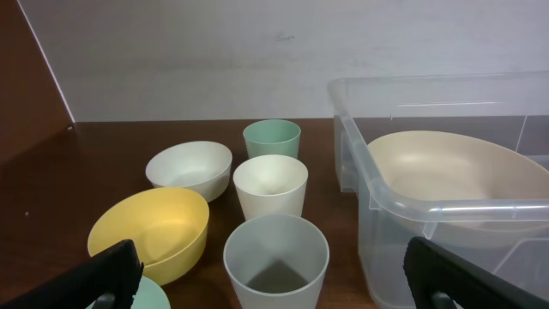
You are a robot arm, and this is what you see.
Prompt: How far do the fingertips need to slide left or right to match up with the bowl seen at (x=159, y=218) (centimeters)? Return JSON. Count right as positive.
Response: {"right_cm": -14.4}

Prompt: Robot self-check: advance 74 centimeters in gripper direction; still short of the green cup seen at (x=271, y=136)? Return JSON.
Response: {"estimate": false}

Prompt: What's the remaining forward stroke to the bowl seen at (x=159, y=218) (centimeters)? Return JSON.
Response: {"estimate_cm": 20.2}

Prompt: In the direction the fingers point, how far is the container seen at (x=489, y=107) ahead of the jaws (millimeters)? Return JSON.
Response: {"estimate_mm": 314}

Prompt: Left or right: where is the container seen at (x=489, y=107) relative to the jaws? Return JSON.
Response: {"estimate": "right"}

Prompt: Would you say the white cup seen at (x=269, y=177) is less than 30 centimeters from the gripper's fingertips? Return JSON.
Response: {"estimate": true}

